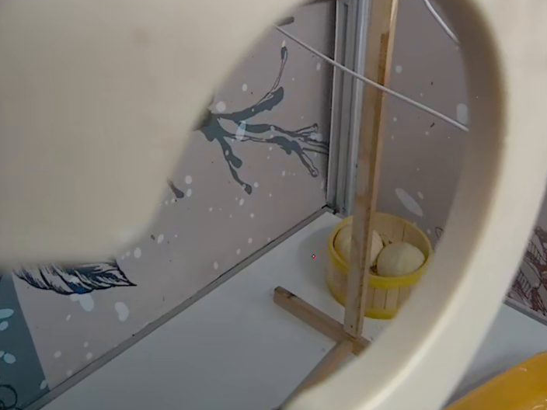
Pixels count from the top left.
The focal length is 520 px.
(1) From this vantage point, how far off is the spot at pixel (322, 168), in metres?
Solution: Estimated at 1.036 m.
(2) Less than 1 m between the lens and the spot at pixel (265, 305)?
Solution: Yes.
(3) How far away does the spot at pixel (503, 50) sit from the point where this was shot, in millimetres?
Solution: Approximately 54 mm.
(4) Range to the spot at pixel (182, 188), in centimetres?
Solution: It's 79.6 cm away.
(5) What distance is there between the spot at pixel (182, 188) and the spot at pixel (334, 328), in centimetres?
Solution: About 29.0 cm, straight-line.
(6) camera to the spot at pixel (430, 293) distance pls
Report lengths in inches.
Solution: It's 2.7 in away.
